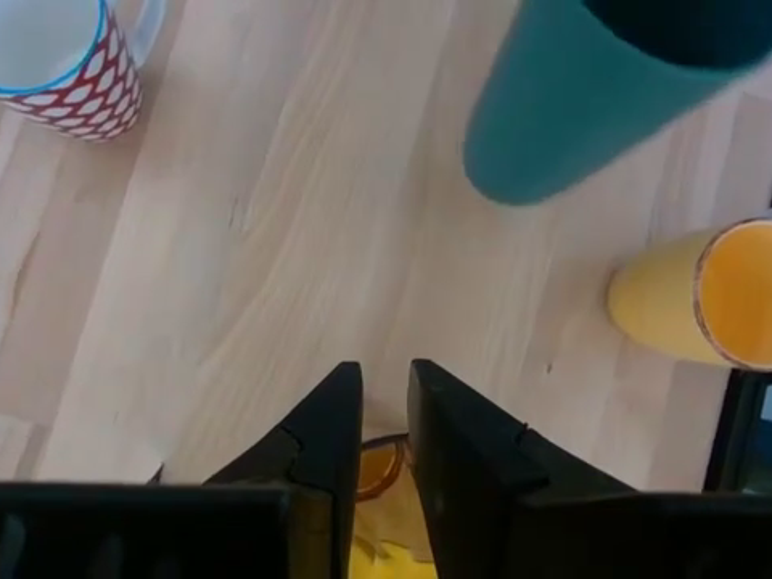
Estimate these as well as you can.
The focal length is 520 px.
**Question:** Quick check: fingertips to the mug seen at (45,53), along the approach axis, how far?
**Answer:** 19.7 centimeters more.

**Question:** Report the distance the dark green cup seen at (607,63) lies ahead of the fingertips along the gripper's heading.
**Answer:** The dark green cup seen at (607,63) is 8.8 centimeters ahead.

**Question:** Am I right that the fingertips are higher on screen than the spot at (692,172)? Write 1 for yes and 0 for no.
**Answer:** 0.

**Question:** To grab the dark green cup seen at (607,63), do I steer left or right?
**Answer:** Confirmed: right.

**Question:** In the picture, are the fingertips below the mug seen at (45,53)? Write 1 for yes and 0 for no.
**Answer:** 1.

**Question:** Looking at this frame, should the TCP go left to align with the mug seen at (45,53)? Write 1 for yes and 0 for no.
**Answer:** 1

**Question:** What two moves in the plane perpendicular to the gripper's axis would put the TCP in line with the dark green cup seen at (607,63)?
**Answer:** The sideways and vertical offset from the gripper's axis to the dark green cup seen at (607,63) is 7.9 centimeters right and 6.9 centimeters up.

